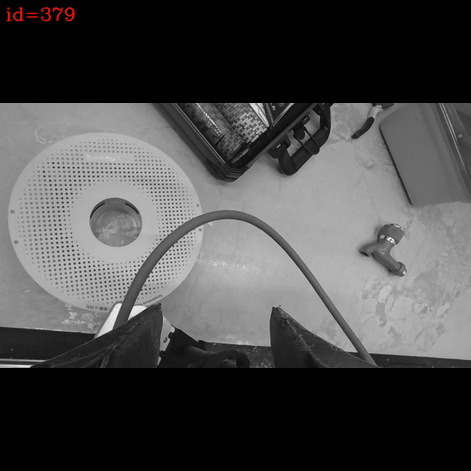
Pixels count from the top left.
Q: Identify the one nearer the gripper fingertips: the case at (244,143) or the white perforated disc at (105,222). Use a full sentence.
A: Given the case at (244,143) and the white perforated disc at (105,222), the closer one to the gripper is the white perforated disc.
